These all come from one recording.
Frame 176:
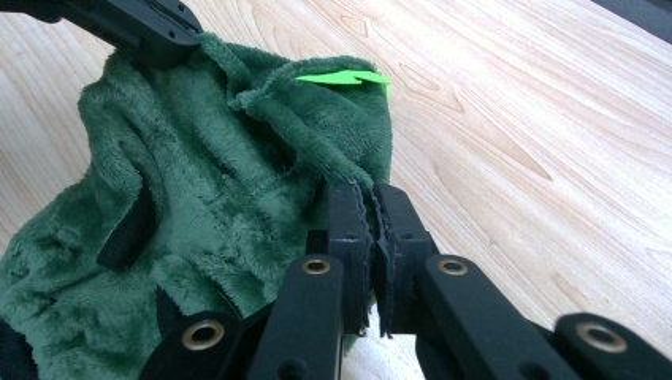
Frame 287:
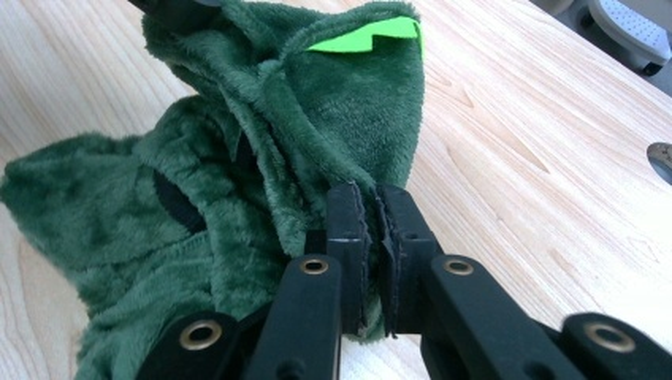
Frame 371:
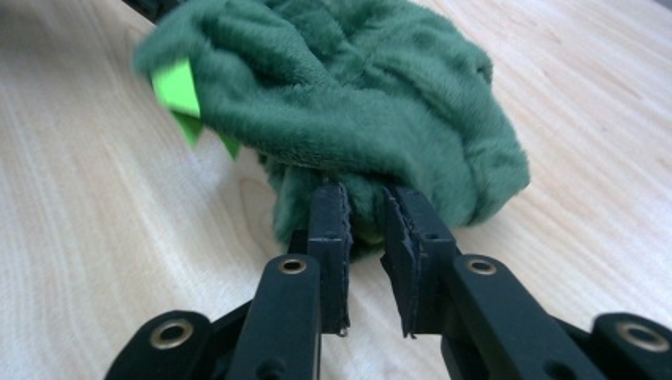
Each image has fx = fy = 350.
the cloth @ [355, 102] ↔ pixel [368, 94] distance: 0.8 cm
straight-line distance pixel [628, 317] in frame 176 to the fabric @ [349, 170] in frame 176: 18.8 cm
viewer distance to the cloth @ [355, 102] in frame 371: 10.2 cm
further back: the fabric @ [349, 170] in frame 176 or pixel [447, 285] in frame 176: the fabric @ [349, 170] in frame 176
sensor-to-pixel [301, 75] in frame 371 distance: 10.1 cm
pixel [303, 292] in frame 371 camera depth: 6.0 cm
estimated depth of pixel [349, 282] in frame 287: 7.3 cm
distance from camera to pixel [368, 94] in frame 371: 10.7 cm
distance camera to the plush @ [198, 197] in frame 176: 13.0 cm
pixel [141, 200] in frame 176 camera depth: 13.8 cm
